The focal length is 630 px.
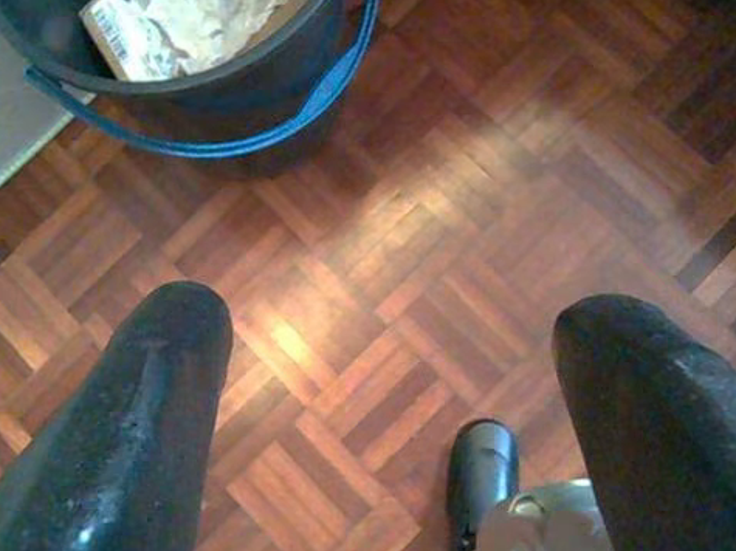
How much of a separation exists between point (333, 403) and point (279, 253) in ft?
0.567

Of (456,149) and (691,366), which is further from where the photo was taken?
(456,149)

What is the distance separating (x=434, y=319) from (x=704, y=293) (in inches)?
11.05

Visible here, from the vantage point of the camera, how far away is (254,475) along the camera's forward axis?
0.643m

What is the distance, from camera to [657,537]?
0.241ft

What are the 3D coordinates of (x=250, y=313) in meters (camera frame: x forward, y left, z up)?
(0.673, 0.129, -0.041)

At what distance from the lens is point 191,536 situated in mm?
78

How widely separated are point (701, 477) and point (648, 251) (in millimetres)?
654

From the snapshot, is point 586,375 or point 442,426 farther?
point 442,426

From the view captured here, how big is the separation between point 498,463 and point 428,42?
462mm

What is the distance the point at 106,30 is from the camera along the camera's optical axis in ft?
1.833

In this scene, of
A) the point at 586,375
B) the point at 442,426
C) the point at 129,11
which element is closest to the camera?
the point at 586,375

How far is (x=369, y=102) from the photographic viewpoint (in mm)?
704

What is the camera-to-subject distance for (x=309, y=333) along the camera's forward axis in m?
0.668

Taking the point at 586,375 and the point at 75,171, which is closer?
the point at 586,375

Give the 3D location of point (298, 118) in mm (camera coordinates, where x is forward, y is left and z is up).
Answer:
(530, 60, 133)

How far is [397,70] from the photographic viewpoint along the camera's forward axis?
0.708m

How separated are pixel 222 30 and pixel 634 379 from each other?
60.1 cm

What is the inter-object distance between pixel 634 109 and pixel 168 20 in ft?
1.624

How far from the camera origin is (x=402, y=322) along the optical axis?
66.5 centimetres

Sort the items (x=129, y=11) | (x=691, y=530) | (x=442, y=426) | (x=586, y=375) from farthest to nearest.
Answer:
(x=442, y=426) > (x=129, y=11) > (x=586, y=375) > (x=691, y=530)

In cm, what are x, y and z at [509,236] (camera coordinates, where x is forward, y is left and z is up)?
(67.3, -14.9, 4.2)

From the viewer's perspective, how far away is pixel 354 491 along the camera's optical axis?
0.638 m
